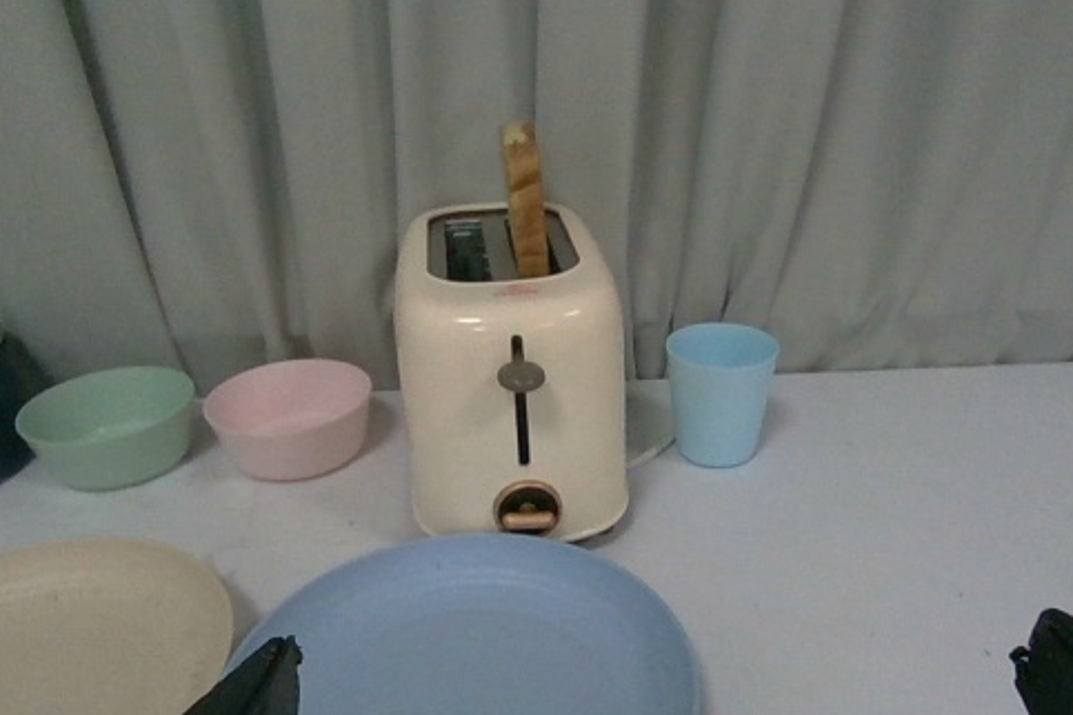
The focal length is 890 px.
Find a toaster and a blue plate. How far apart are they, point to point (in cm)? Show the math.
Toaster: at (512, 360), depth ≈ 46.6 cm
Blue plate: at (500, 693), depth ≈ 44.1 cm
Difference across the image ≈ 16.8 cm
Depth difference = 46.6 - 44.1 = 2.5 cm
Total distance = √(difference across the image² + depth difference²) = √(16.8² + 2.5²) = 17.0 cm
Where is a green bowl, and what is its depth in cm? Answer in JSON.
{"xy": [121, 442], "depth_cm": 59.9}
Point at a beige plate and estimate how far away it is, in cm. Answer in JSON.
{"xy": [7, 678], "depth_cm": 45.7}
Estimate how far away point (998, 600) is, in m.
0.50
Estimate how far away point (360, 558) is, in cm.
50.1
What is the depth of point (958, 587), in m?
0.51
